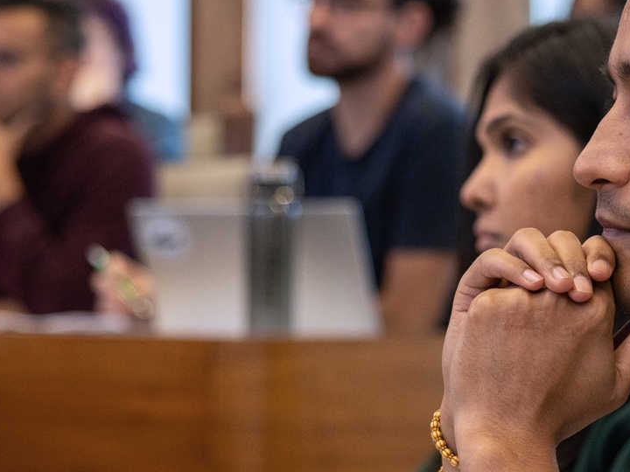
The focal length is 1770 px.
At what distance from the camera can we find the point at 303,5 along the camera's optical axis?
5.91 metres

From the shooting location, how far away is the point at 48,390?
2.76m

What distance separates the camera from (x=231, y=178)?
389cm

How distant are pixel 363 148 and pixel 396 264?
387 mm

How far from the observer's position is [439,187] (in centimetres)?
327

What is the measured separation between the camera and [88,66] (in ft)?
17.6

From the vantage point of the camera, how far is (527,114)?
155 centimetres

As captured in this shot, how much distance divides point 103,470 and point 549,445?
6.03 ft

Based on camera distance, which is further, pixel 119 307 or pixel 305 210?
pixel 119 307

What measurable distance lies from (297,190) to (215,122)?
254cm

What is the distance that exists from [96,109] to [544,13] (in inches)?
61.2

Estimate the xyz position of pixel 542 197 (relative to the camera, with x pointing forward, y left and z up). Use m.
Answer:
(1.52, -0.19, 0.03)

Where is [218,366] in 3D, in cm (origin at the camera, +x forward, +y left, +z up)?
(252, 14, -19)

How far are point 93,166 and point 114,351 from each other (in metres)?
1.15

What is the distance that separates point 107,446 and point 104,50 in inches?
111

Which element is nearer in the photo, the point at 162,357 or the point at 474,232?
the point at 474,232

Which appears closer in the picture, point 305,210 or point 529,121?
point 529,121

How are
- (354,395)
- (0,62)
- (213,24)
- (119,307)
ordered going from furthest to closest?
(213,24), (0,62), (119,307), (354,395)

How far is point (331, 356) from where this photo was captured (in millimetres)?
2449

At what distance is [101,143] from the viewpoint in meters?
3.77

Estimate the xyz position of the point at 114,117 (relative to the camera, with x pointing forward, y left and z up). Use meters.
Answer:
(3.89, 0.44, 0.26)

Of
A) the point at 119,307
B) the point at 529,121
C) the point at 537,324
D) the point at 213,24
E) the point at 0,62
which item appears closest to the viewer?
the point at 537,324

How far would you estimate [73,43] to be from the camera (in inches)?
156
